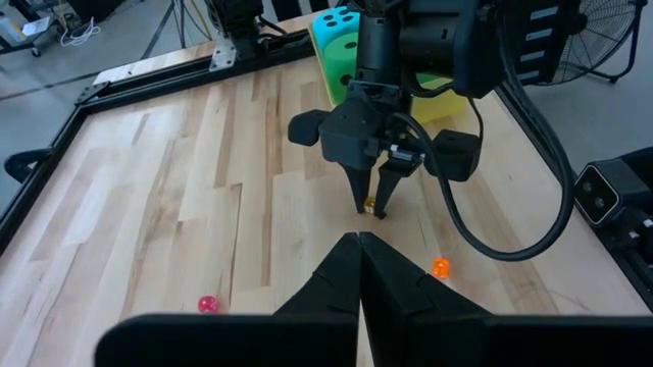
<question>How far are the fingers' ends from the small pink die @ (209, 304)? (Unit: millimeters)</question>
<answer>I'd put it at 283 mm.</answer>
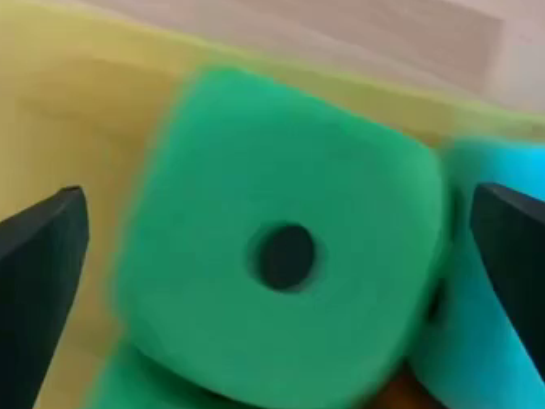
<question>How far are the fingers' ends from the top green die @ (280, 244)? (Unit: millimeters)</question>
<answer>I'd put it at 24 mm.</answer>
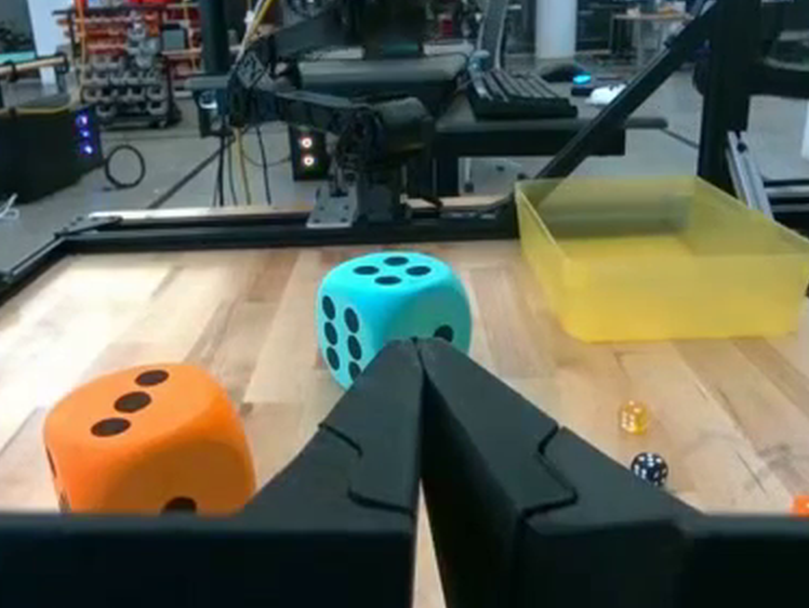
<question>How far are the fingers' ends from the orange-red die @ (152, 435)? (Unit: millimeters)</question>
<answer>I'd put it at 225 mm.</answer>
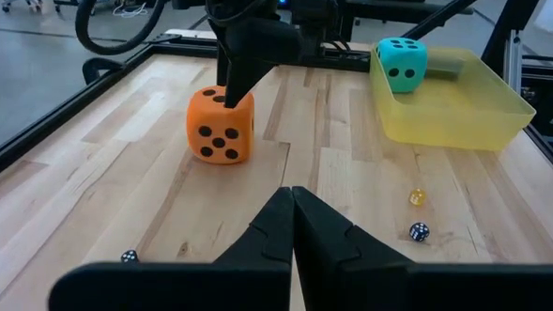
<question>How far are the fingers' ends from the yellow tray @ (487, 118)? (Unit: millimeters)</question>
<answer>I'd put it at 418 mm.</answer>
